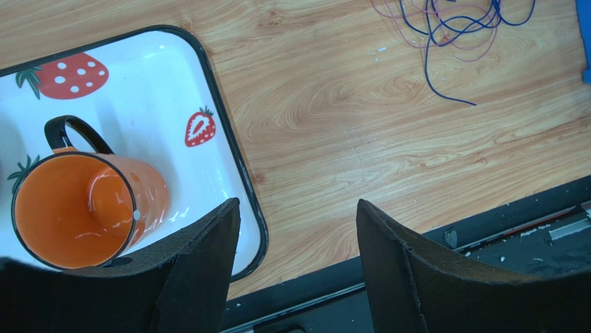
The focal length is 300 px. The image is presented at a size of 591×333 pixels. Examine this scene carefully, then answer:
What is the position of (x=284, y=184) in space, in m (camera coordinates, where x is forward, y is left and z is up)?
(0.324, 0.016, -0.016)

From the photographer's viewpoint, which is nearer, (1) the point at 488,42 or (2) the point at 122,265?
(2) the point at 122,265

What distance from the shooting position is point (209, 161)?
31.2 cm

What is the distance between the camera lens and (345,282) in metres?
0.340

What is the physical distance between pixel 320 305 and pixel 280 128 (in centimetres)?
20.1

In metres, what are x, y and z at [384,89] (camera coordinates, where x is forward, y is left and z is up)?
(0.333, -0.095, 0.089)

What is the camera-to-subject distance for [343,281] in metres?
0.339

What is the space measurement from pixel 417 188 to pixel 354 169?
0.076 metres

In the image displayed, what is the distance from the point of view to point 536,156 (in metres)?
0.352

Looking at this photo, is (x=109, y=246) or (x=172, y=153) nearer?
(x=109, y=246)

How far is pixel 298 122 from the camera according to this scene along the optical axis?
32.5 cm

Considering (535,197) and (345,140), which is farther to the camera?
(535,197)

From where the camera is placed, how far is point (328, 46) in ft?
1.072

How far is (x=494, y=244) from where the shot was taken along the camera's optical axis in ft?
1.137

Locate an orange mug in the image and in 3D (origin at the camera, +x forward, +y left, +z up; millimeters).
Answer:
[76,208], at (276, 207, -37)

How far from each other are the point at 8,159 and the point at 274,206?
26.8 cm

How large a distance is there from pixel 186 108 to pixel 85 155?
0.111 metres

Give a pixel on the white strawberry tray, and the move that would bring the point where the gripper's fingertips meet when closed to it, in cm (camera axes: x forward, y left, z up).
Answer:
(208, 90), offset (15.7, 9.3, 9.9)

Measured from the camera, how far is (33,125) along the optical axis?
0.296 metres
